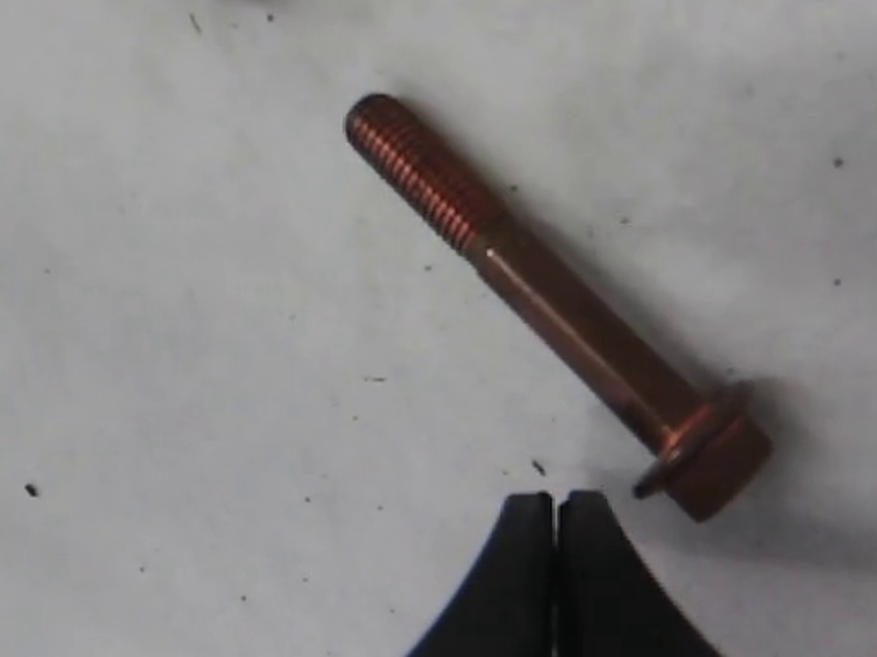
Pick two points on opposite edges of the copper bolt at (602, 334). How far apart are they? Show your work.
Real size ≈ 6.7 cm
Edges: (426, 117), (734, 496)
Size in the image = √((734 - 426)² + (496 - 117)²) = 488 px
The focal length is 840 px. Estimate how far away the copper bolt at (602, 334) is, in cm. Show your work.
Distance from the camera = focal length · real size / size in the image = 840 · 6.7 / 488 = 11.5 cm
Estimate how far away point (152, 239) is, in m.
0.16
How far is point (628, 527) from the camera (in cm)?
12.9
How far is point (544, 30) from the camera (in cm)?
10.9
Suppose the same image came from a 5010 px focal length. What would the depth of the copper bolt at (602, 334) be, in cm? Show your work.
Distance from the camera = focal length · real size / size in the image = 5010 · 6.7 / 488 = 68.8 cm
